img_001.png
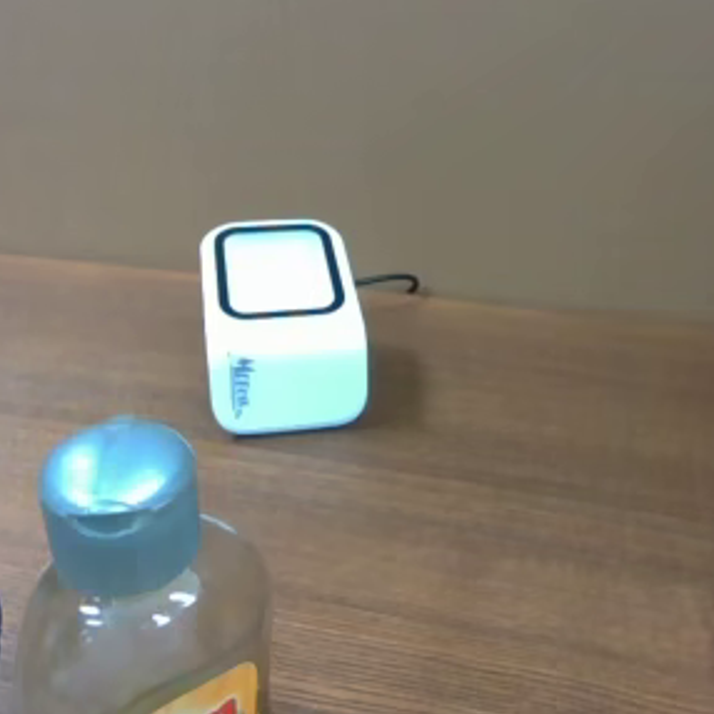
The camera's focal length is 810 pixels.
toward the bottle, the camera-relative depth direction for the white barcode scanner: closer
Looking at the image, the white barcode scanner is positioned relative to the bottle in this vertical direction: up.
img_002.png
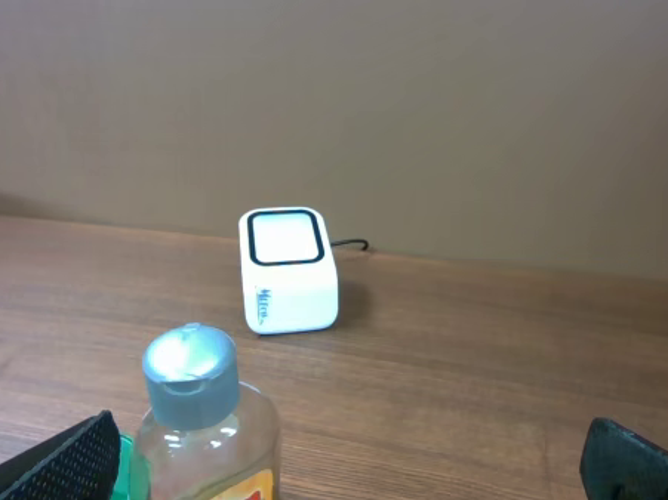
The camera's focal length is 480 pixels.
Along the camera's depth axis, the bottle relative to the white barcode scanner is closer.
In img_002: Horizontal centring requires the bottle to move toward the right.
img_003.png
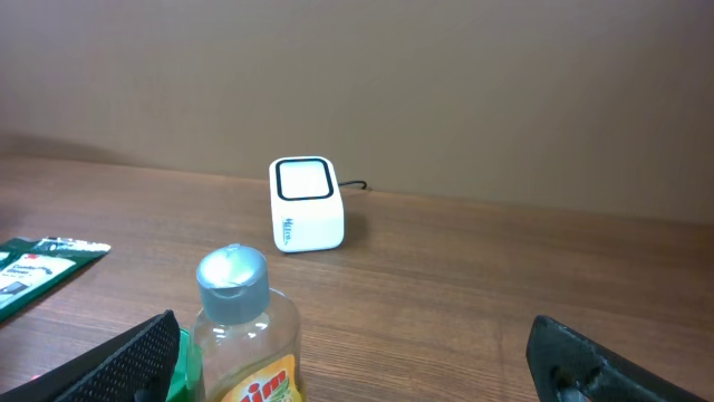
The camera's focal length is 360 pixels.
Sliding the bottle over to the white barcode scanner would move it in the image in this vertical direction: up.
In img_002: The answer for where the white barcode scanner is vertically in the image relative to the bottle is up.
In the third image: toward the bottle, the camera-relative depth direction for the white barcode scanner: closer
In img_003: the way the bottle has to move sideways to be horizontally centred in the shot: right.
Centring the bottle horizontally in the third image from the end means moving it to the right.
